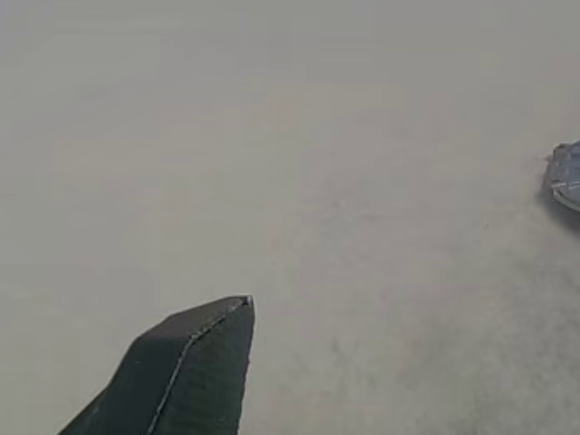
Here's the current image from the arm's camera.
Estimate the camera's range to point <535, 134>.
Answer: 26.1 centimetres
Give the depth of point <499, 225> relative to the camera.
Answer: 21.3 centimetres
Estimate the distance that separates point <450, 389> and point <552, 214>.
Answer: 8.9 centimetres
In three-dimensional space, how far apart are point <459, 150> and point <499, 225>?
Answer: 5.0 centimetres
So how far away from us is point <450, 389> in this picture?
Answer: 15.7 centimetres
